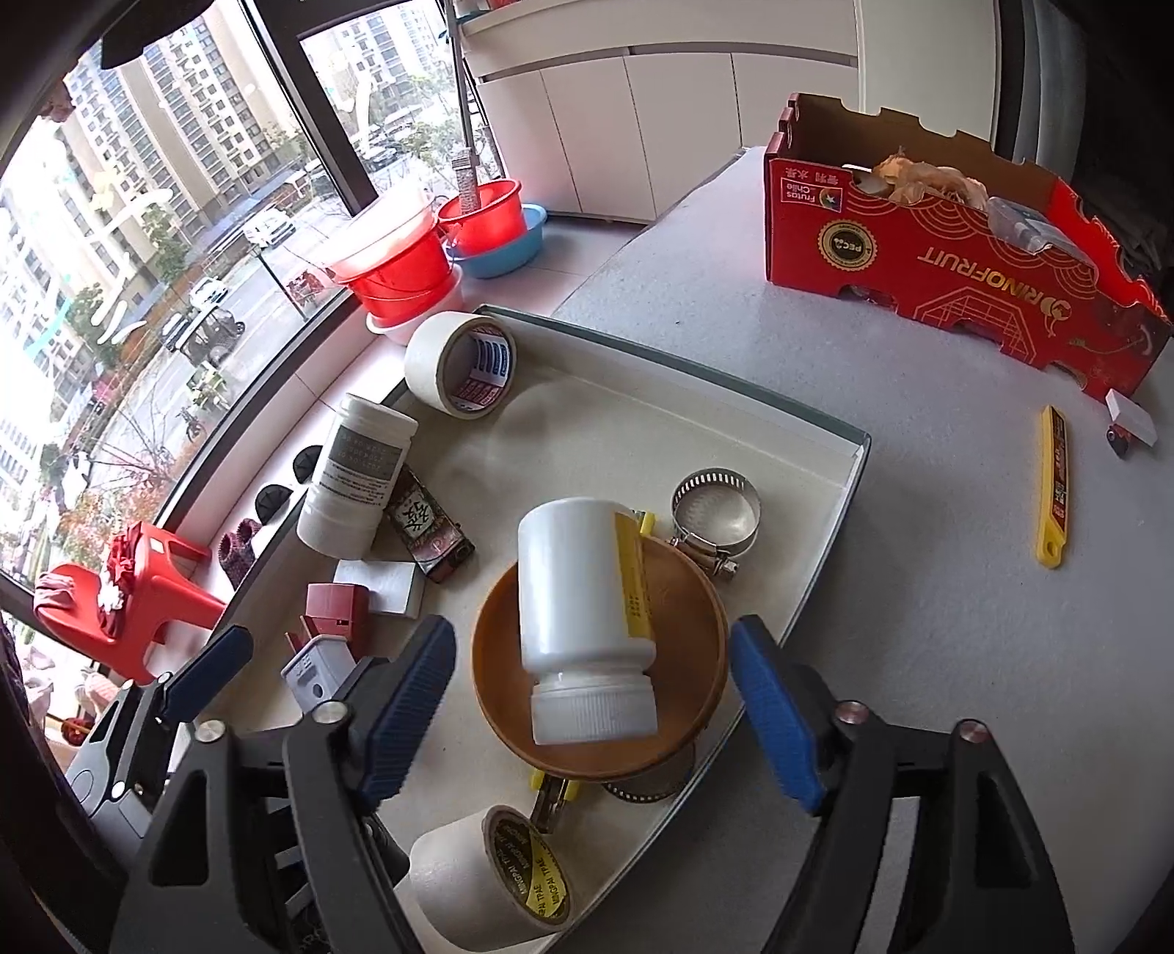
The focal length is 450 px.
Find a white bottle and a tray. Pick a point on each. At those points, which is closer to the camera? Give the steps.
White bottle: at (588, 647), depth ≈ 10.3 cm
Tray: at (601, 415), depth ≈ 21.0 cm
Comparison: 10.3 < 21.0
Closer to the camera: white bottle
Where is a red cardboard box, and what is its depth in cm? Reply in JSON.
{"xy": [931, 260], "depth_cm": 16.7}
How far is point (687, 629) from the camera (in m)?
0.127
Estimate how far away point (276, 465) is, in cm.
113.3
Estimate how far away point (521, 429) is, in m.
0.216
